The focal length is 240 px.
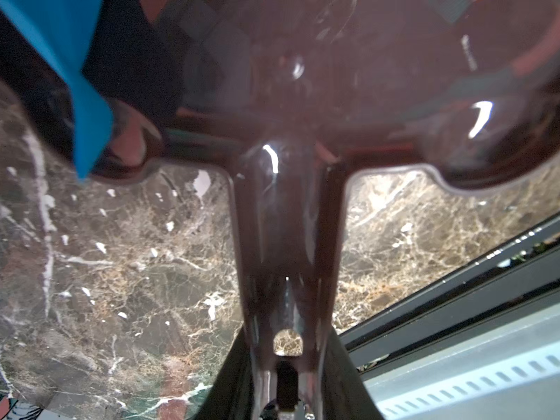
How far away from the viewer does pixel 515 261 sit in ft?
0.400

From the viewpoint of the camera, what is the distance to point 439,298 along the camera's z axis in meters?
0.143

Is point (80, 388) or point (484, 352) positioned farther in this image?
point (80, 388)

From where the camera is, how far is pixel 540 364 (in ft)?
0.519

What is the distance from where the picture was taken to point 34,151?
0.122 m

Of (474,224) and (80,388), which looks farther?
(80,388)

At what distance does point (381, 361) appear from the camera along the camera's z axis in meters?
0.191

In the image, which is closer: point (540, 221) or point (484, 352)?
point (540, 221)

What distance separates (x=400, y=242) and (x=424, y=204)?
0.91 inches

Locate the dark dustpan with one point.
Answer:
[285, 225]

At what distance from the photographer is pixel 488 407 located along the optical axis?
197 millimetres

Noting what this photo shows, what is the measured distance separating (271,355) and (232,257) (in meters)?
0.074

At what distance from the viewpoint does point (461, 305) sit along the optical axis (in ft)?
0.466

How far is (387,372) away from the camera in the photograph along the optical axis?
19.1 centimetres

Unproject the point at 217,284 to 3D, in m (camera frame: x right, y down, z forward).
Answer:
(-0.042, 0.046, 0.160)

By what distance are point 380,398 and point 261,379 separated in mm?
201

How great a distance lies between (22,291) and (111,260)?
0.101 metres

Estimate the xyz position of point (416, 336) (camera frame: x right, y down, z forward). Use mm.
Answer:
(95, 83, 164)
